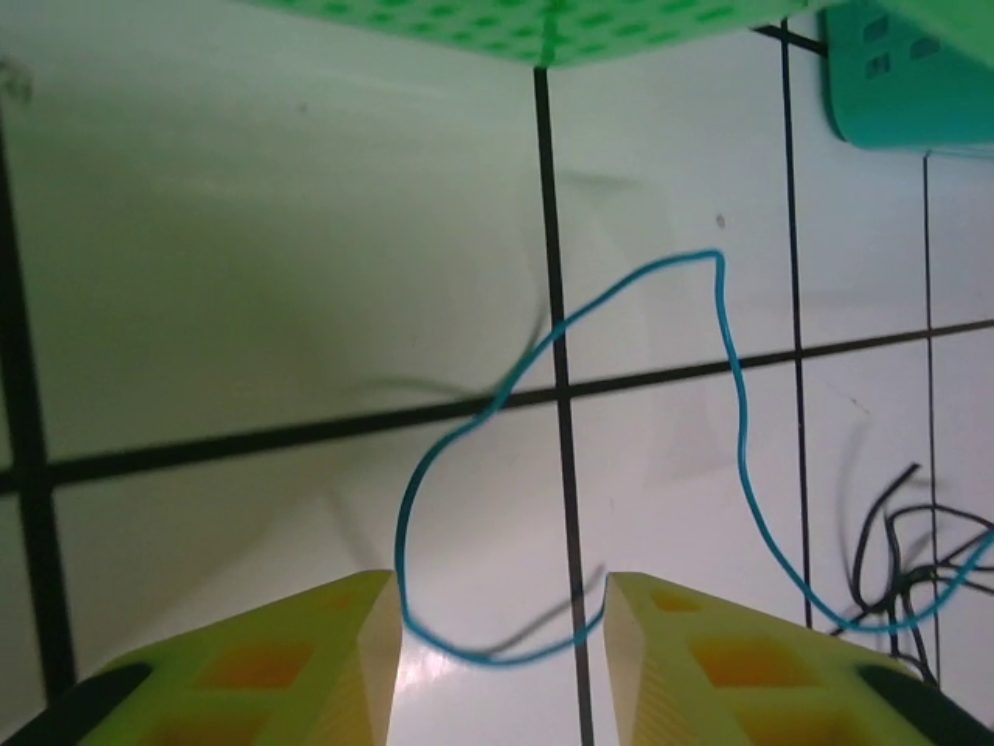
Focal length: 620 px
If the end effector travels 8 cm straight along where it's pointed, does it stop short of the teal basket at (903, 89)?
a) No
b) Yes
b
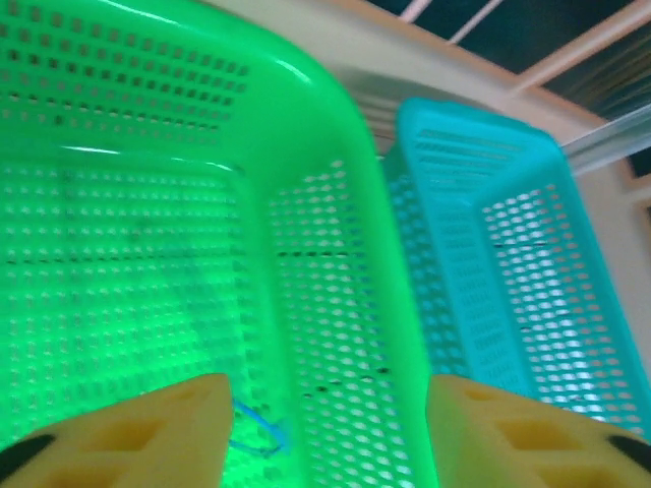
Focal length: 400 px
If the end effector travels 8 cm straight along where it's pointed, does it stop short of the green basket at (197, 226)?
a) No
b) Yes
b
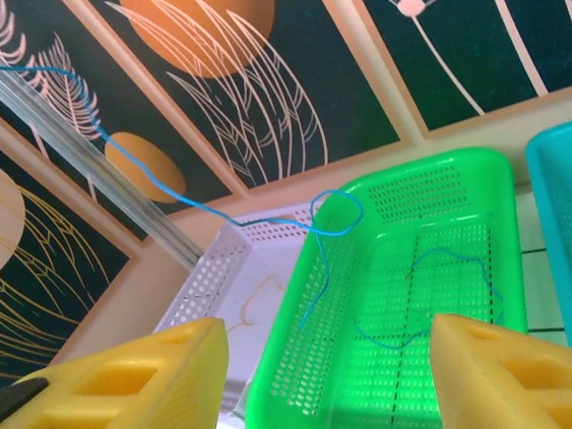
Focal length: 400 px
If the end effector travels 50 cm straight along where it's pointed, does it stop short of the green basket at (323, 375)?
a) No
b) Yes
a
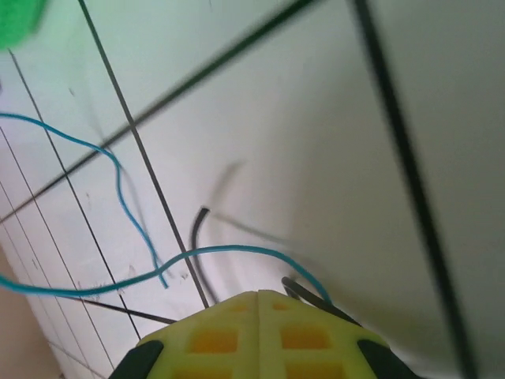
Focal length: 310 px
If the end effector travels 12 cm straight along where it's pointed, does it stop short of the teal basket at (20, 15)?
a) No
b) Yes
a
